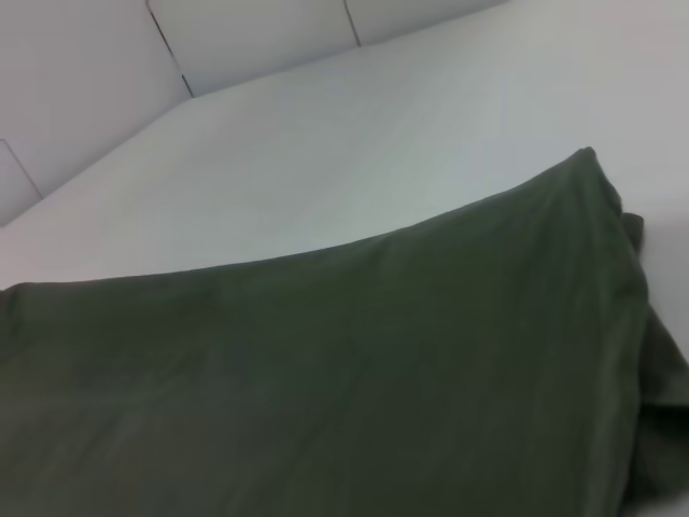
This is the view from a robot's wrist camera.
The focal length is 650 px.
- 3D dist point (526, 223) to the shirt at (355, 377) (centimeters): 14.1
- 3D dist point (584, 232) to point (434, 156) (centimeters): 21.3
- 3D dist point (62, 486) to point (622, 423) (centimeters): 27.8
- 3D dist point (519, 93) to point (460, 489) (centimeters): 43.9
